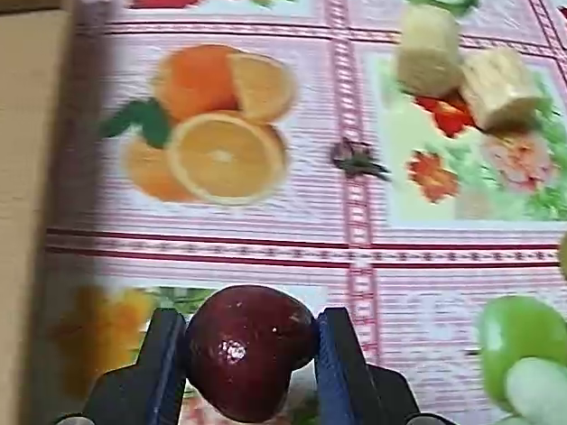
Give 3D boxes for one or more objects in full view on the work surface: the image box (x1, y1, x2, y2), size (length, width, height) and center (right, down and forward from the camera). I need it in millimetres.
1. banana piece: [460, 47, 542, 132]; [37, 23, 28]; [96, -51, 226] mm

